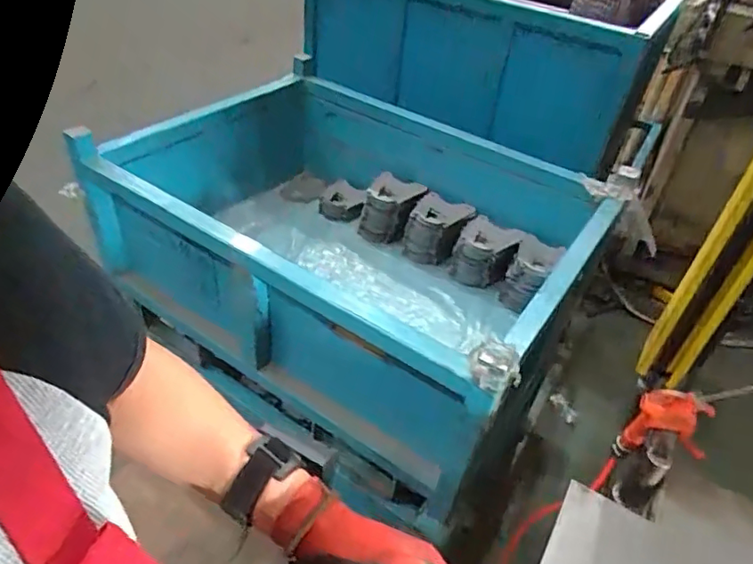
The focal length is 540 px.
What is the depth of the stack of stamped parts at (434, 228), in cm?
138.8
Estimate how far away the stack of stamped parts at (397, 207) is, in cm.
141.9
